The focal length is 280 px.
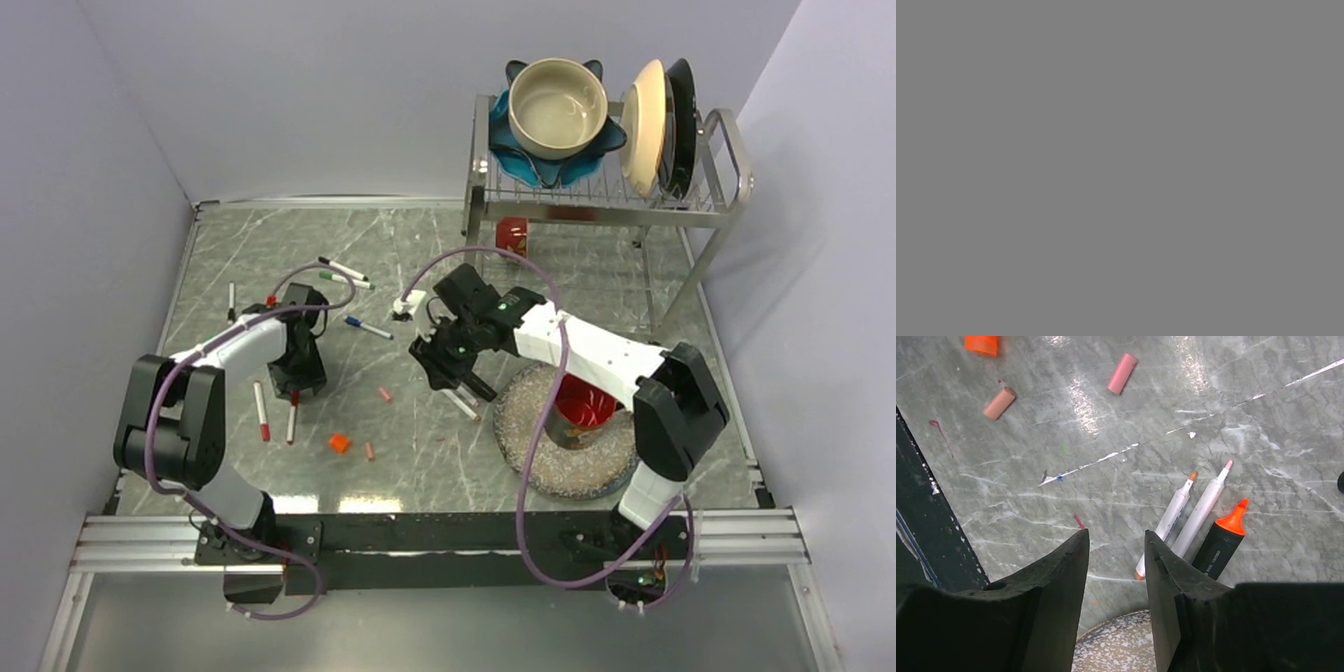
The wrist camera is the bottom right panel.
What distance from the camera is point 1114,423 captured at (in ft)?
0.774

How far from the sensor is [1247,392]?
21.2 cm

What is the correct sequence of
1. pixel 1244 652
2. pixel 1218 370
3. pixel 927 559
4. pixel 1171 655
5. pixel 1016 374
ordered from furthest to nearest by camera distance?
pixel 927 559 → pixel 1016 374 → pixel 1218 370 → pixel 1171 655 → pixel 1244 652

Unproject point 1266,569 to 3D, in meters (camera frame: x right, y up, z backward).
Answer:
(0.127, -0.061, -0.246)

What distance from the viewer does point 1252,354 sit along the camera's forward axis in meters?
0.204

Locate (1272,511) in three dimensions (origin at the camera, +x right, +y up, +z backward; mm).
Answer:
(125, -8, -232)

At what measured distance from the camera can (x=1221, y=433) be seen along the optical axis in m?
0.223

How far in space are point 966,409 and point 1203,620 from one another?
287mm

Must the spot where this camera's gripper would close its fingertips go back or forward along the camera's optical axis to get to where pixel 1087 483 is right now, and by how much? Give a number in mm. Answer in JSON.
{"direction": "forward", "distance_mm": 105}

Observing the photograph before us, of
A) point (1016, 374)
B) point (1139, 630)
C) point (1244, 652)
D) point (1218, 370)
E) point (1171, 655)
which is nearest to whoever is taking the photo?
point (1244, 652)

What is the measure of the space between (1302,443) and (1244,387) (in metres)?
0.063

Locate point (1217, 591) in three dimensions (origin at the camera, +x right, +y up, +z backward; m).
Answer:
(0.023, -0.023, -0.070)

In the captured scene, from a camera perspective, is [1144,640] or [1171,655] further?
[1144,640]

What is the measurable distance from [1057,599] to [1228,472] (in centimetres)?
18.9

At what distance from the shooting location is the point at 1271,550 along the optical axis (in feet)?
0.789

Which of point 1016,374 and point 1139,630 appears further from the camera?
point 1139,630

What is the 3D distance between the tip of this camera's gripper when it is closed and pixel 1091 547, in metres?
0.128

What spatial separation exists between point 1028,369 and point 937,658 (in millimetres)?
249

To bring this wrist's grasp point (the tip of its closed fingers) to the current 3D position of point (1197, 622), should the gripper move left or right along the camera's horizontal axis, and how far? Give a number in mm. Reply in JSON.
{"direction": "right", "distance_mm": 18}

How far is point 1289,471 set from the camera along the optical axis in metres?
0.221

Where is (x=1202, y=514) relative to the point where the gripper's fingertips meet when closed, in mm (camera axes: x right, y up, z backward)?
(70, 8, -83)

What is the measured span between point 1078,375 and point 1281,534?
0.723 ft

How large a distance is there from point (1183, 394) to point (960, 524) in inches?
10.19

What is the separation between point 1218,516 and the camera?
0.791ft

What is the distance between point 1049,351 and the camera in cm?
23.0

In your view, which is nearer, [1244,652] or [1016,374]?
[1244,652]

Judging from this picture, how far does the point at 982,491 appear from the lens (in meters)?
0.277
